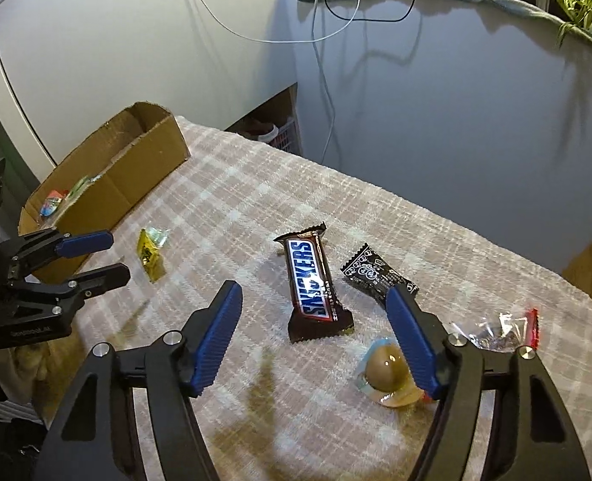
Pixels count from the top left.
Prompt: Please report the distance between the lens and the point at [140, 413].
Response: Around 139 millimetres

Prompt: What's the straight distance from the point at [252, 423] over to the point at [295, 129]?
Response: Around 816 millimetres

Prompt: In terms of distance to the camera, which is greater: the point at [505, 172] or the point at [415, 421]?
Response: The point at [505, 172]

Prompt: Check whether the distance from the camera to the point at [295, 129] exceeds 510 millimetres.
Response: Yes

